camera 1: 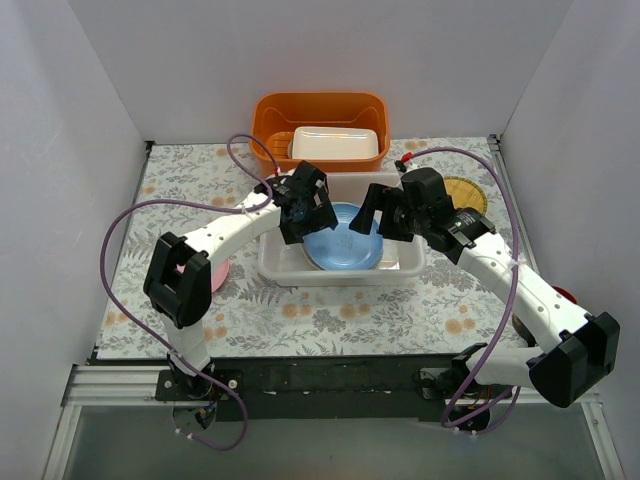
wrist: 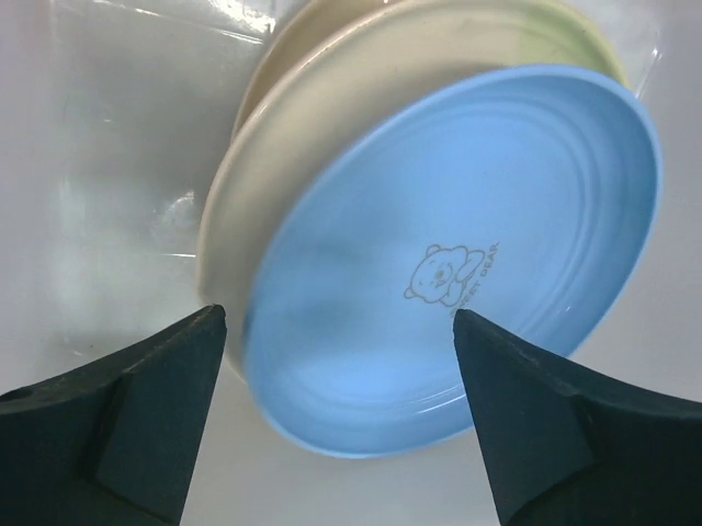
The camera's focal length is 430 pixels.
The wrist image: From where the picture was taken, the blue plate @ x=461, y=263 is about 20.2 cm away.
